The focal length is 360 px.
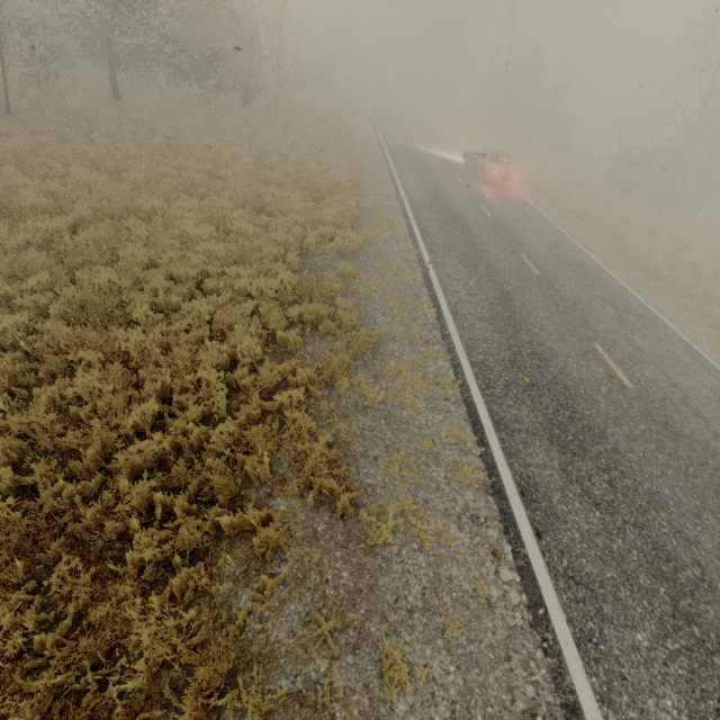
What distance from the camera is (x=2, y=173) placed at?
1002 cm

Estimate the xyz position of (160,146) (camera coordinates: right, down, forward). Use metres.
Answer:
(-7.71, -8.24, 13.91)

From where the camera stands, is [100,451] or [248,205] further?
[248,205]

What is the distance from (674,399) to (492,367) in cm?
400

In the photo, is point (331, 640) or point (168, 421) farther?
point (168, 421)

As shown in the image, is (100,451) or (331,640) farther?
(100,451)

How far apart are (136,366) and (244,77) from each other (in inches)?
967

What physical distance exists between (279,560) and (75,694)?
201 centimetres

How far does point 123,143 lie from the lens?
44.0ft

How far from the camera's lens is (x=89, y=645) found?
128 inches

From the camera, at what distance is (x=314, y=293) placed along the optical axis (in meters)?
8.17

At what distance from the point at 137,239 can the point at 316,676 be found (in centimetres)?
958

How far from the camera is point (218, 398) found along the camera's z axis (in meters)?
5.56

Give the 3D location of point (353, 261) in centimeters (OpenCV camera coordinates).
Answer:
(-18, -283, 1037)

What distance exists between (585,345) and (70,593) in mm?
10134

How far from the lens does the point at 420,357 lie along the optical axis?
7.56m

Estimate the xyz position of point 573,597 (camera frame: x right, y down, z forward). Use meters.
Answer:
(2.57, 2.87, 4.34)

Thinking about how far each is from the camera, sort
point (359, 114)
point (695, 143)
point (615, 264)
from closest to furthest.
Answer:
point (615, 264) < point (695, 143) < point (359, 114)

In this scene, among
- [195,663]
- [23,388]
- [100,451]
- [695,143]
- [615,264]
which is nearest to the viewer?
[195,663]

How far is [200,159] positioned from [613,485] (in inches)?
645

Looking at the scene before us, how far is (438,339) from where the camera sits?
815 cm

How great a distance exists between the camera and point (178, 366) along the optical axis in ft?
19.3
